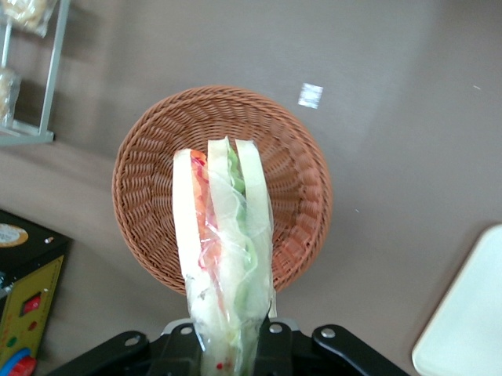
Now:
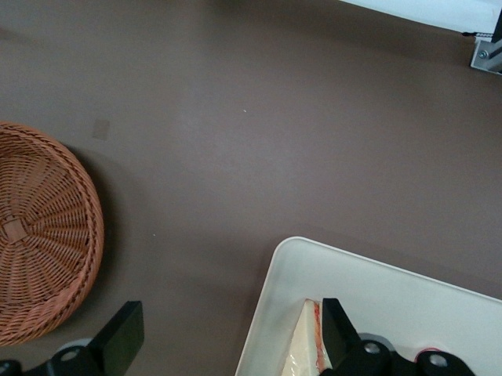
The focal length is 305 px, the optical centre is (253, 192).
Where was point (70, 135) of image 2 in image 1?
[276, 99]
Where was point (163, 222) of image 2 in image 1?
[368, 198]
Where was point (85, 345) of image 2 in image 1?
on the gripper
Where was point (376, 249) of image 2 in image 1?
out of view
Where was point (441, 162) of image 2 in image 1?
out of view
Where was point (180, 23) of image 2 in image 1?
out of view
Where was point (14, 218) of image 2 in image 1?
hidden
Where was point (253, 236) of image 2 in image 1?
[459, 219]
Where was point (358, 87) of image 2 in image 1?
out of view
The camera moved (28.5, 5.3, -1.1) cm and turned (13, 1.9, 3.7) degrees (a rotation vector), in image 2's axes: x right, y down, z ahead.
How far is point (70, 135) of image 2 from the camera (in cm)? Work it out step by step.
Same point in image 1: (276, 99)
Lens distortion: small
Corrected for the turn = (276, 99) rotated by (-13, -1.9, -3.7) degrees = (261, 170)
Disparity in x = 261 − 70 = 191 px
Pixels from centre = 261 − 253 = 8 px
Depth = (focal length × move right − pixels from centre × move ahead) / disparity = (305 × 28.5 − 8 × (-1.1)) / 191 = (8692.5 − (-8.8)) / 191 = 8701.3 / 191 = 45.6 cm
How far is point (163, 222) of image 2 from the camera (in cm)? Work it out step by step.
Same point in image 1: (368, 198)
Lens distortion: small
Corrected for the turn = (368, 198) rotated by (-13, -1.9, -3.7) degrees = (362, 261)
Disparity in x = 362 − 163 = 199 px
Pixels from centre = 362 − 253 = 109 px
Depth = (focal length × move right − pixels from centre × move ahead) / disparity = (305 × 28.5 − 109 × (-1.1)) / 199 = (8692.5 − (-119.9)) / 199 = 8812.4 / 199 = 44.3 cm
